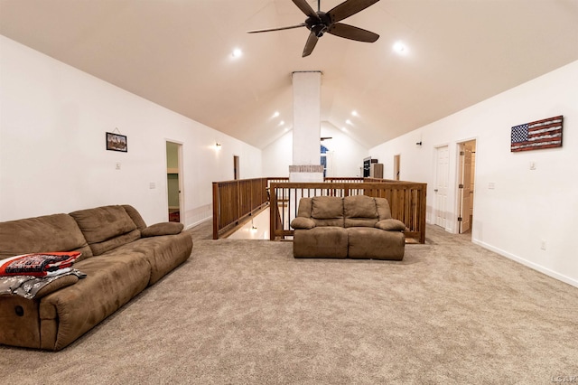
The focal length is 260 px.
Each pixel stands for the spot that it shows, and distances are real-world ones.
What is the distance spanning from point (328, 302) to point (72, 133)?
3.68 meters

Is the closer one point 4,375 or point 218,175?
point 4,375

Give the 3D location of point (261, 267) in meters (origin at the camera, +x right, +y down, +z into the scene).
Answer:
(-0.38, 1.02, 3.64)

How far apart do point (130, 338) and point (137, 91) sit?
3.93 metres

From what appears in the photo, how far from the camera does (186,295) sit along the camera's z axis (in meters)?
2.80

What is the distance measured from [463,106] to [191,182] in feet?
20.0

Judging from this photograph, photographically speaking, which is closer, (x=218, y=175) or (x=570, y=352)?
(x=570, y=352)

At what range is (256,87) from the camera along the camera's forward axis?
22.7 ft

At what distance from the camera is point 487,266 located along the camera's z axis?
146 inches

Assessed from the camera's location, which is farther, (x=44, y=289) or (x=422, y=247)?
(x=422, y=247)

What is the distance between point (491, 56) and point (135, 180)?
18.9 feet

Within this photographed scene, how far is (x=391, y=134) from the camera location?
9.54 meters

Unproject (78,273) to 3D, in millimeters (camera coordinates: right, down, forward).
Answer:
(-1694, 649, 2129)

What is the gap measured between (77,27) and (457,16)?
180 inches

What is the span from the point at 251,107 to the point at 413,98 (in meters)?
4.53

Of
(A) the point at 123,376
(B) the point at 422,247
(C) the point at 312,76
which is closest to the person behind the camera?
(A) the point at 123,376

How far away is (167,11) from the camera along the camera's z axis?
3342 mm

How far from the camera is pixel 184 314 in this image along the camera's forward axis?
2406mm

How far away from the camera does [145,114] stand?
15.8 feet

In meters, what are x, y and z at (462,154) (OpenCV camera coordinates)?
(3.67, -0.81, 5.59)

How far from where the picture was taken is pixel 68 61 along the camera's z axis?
3.23 m

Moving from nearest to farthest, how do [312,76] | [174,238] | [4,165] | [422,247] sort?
[4,165] → [174,238] → [422,247] → [312,76]

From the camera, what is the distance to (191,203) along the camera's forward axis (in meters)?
6.50
